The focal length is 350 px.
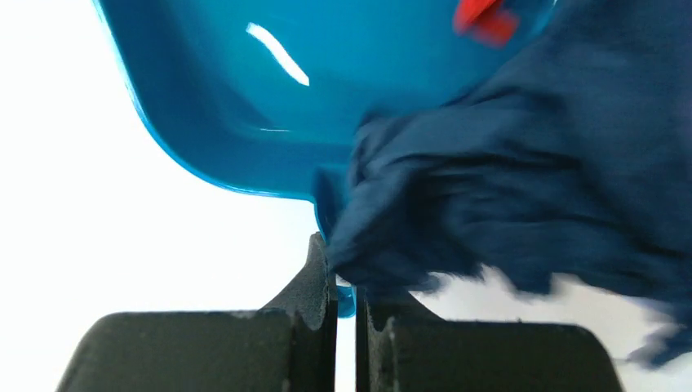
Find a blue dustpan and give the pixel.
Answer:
(244, 90)

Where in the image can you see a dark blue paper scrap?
(530, 180)

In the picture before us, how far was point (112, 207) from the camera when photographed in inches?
8.37

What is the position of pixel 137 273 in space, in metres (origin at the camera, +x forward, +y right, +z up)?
(0.225, -0.138, -0.048)

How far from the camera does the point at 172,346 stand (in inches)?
1.24

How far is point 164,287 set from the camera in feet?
0.751

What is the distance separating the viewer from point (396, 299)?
0.271 ft

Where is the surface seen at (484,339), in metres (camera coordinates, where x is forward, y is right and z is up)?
(0.032, 0.012, -0.013)

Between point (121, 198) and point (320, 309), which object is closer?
point (320, 309)

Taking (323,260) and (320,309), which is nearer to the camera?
(320,309)

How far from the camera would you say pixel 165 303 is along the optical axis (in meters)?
0.231

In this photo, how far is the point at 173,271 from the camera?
0.227 metres

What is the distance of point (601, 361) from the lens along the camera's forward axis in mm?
32

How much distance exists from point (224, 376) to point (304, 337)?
1.1 centimetres

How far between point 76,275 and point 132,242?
4.2 centimetres

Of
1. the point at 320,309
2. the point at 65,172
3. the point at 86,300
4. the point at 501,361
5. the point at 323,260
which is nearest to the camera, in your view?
the point at 501,361

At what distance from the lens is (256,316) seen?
1.32 inches

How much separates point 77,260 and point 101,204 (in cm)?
4.1
